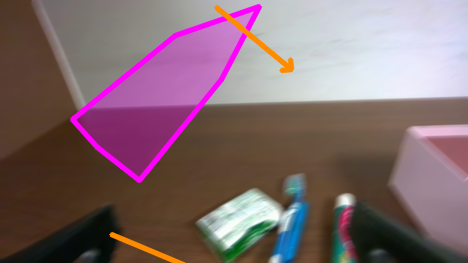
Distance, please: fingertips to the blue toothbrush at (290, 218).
Distance from the fingertips to the blue toothbrush at (290, 218): 206 mm.

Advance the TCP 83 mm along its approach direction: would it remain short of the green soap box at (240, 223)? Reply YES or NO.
YES

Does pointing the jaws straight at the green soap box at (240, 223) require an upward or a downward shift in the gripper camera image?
Seen from the hand camera, aiming at the green soap box at (240, 223) calls for a shift down.

